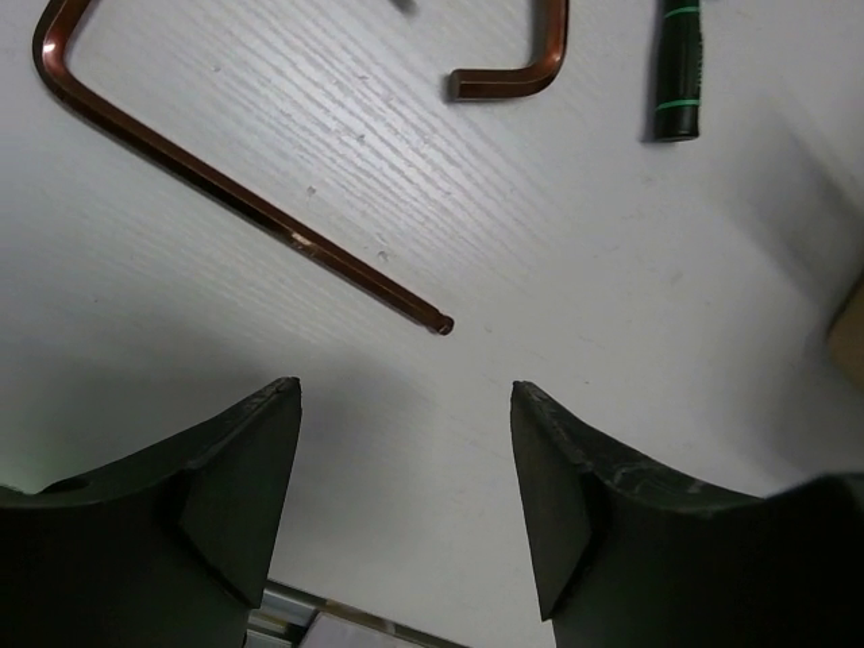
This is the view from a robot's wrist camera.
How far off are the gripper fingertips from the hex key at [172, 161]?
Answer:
The Euclidean distance from the gripper fingertips to the hex key at [172, 161] is 0.103 m.
